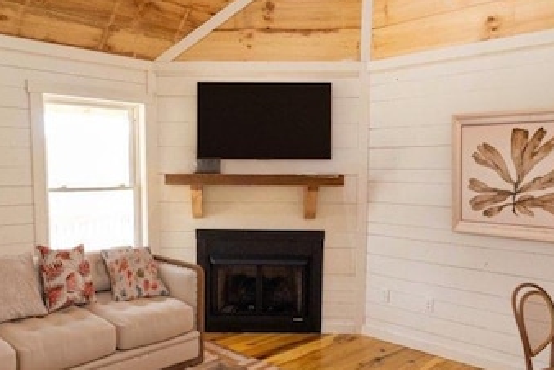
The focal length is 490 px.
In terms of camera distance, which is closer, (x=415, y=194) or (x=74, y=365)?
(x=74, y=365)

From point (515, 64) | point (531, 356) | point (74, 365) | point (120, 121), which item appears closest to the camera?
point (531, 356)

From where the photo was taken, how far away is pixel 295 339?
425 centimetres

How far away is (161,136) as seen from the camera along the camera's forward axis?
177 inches

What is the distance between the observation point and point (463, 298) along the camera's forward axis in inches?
151

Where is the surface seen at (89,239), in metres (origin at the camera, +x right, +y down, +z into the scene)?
(-1.64, 0.48, 4.20)

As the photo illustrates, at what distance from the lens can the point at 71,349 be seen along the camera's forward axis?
2825mm

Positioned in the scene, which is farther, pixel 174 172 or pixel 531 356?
pixel 174 172

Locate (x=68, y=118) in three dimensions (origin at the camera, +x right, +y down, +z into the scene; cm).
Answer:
(-175, -55, 405)

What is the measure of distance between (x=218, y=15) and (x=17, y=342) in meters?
3.05

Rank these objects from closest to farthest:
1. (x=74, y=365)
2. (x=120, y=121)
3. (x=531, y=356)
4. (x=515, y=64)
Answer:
(x=531, y=356) < (x=74, y=365) < (x=515, y=64) < (x=120, y=121)

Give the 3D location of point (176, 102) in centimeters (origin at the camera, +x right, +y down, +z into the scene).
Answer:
(-93, -75, 445)

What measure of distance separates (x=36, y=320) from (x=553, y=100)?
3.66 meters

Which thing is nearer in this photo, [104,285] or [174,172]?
[104,285]

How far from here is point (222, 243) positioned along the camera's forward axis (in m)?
4.41

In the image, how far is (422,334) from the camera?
407 centimetres

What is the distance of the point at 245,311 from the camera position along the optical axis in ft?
14.6

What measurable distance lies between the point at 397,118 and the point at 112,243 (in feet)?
8.93

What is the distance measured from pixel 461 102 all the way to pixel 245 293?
7.99 feet

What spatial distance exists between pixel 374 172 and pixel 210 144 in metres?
1.46

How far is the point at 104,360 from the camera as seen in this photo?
3.00 m

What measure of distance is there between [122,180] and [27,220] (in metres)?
0.92

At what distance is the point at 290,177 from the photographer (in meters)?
4.16
